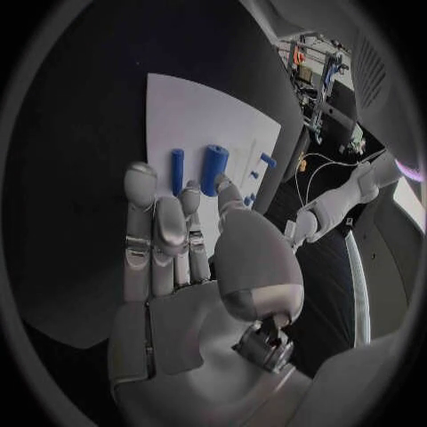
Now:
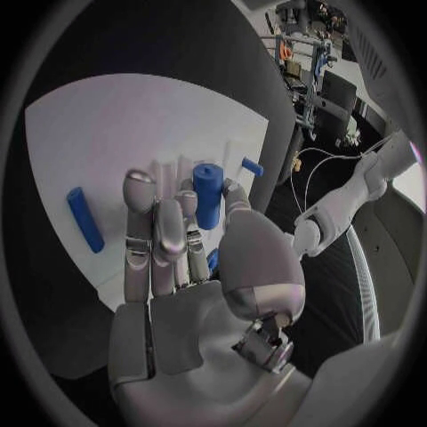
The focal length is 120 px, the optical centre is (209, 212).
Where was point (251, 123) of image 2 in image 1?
[268, 126]
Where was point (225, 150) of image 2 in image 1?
[251, 144]
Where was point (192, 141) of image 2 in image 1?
[235, 135]
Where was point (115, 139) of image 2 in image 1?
[199, 123]
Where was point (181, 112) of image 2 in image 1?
[232, 116]
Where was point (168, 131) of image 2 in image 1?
[225, 126]
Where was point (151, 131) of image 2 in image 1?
[217, 124]
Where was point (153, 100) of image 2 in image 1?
[220, 106]
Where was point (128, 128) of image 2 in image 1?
[206, 119]
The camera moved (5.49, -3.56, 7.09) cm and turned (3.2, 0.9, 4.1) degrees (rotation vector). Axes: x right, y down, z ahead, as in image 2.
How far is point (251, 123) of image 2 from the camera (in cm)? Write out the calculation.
Same point in image 1: (268, 126)
Lens distortion: too large to triangulate
Estimated depth ≈ 19.7 cm
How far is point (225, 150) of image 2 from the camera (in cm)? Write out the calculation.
Same point in image 1: (251, 144)
Lens distortion: too large to triangulate
Estimated depth ≈ 17.8 cm
